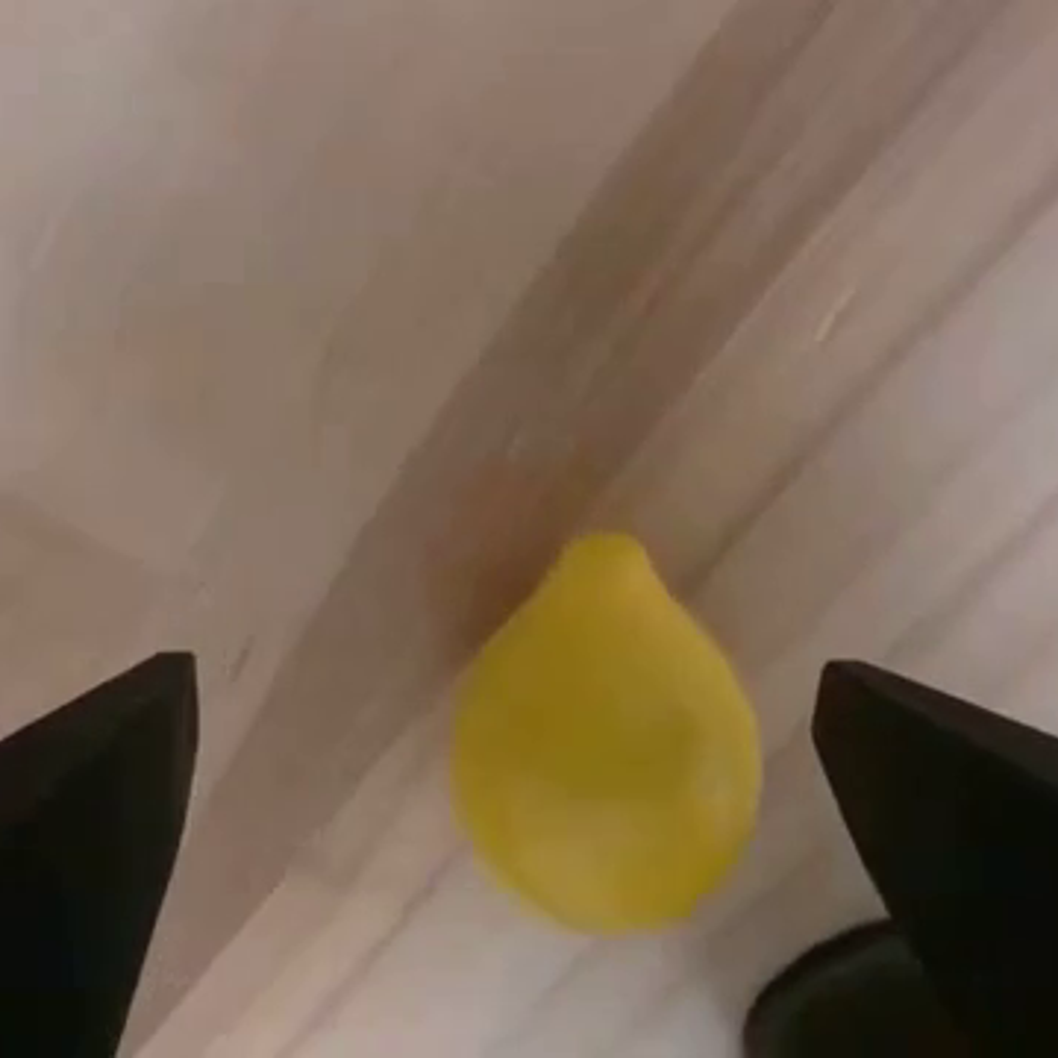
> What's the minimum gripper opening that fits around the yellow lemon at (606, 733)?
Roughly 1.8 inches.
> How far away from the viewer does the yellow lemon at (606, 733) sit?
Somewhere near 5.0 inches.
